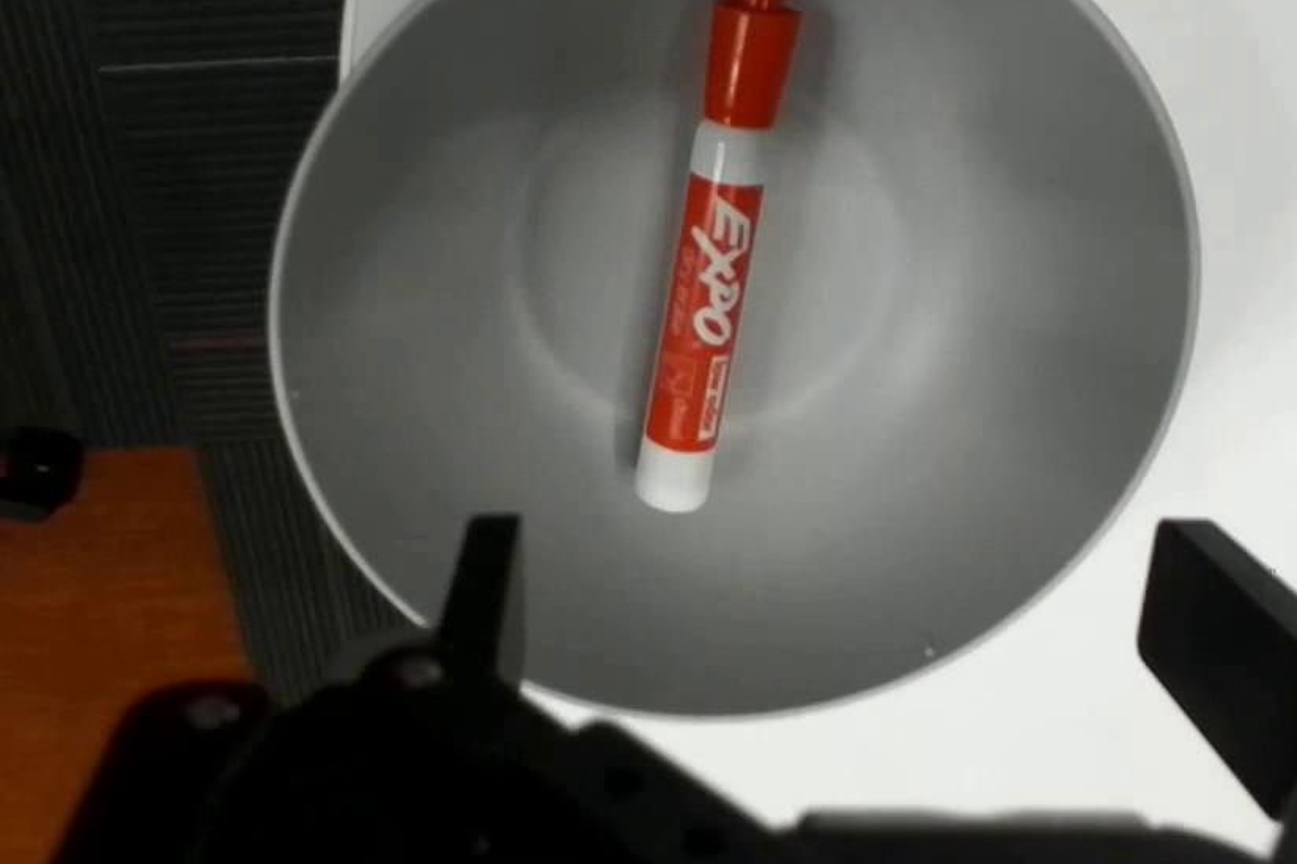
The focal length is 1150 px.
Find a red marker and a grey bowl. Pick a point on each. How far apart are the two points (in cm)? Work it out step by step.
Red marker: pixel (707, 285), depth ≈ 25.2 cm
Grey bowl: pixel (982, 364), depth ≈ 26.3 cm
Offset in the image plane ≈ 6.6 cm
Depth offset = 26.3 - 25.2 = 1.1 cm
Total distance = √(offset in the image plane² + depth offset²) = √(6.6² + 1.1²) = 6.7 cm
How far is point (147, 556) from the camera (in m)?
1.162
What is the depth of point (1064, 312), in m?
0.244
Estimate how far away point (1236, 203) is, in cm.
27.2
